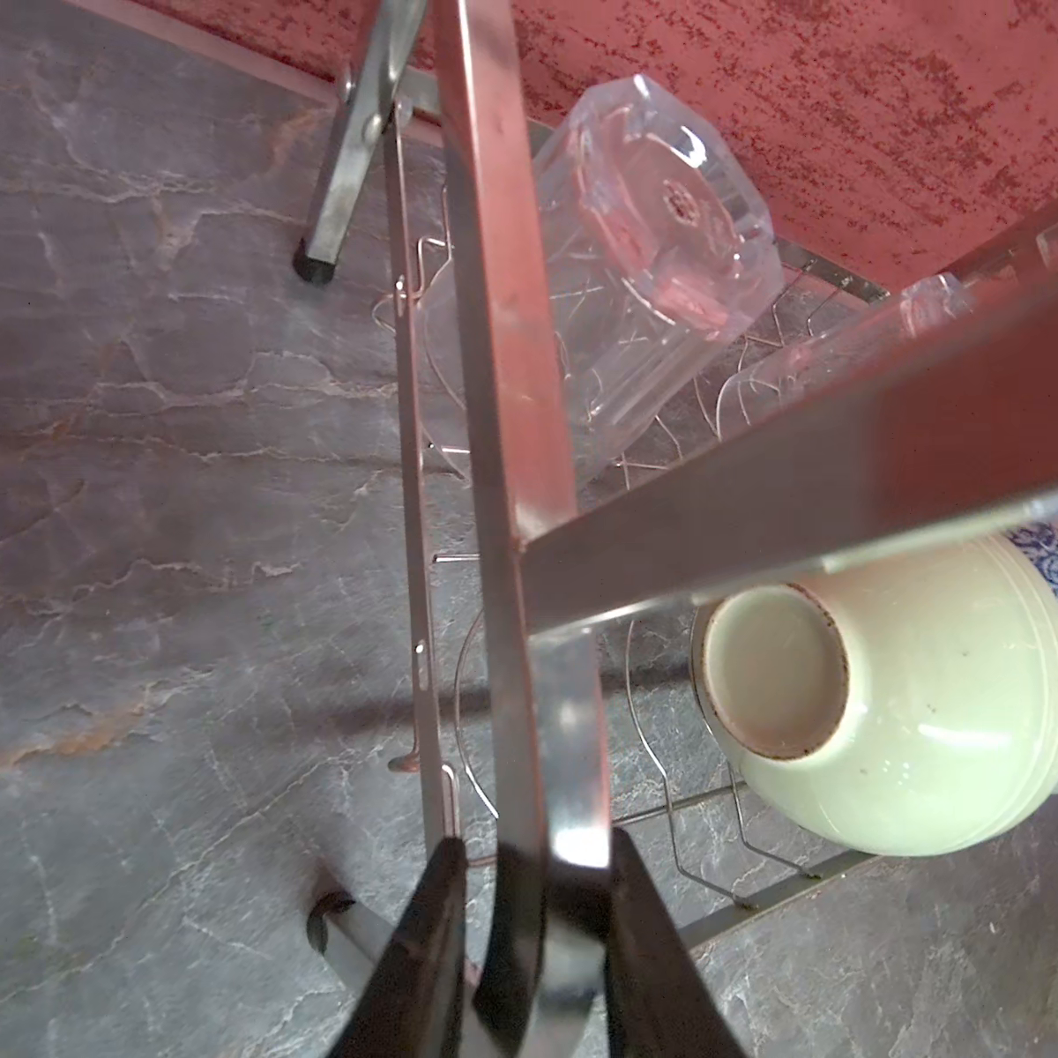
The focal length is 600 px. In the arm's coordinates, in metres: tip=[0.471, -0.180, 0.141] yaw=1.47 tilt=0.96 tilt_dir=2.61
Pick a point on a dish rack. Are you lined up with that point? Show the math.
Dish rack: at (505, 349)
Going straight down, the gripper lands at: (323, 821)
Error right in the image ≈ -0.018 m (measured parallel to the ground, though from here the point appears right of the landing spot)
Error up in the image ≈ 0.069 m
Image right, in the arm's axes = (cos(yaw), sin(yaw)) = (cos(1.47), sin(1.47)) = (0.101, 0.995)
Image up, in the arm's axes = (-sin(yaw), cos(yaw)) = (-0.995, 0.101)
Move = error right × image right + error up × image up = -0.018 × (0.101, 0.995) + 0.069 × (-0.995, 0.101) = (-0.070, -0.011) m
Goal = tip + move = (0.471, -0.180) + (-0.070, -0.011) = (0.401, -0.191) m
Length of the move = √((-0.070)² + (-0.011)²) = 0.071 m
Lined up (within 0.02 m)? 0.071 ≥ 0.02, so no
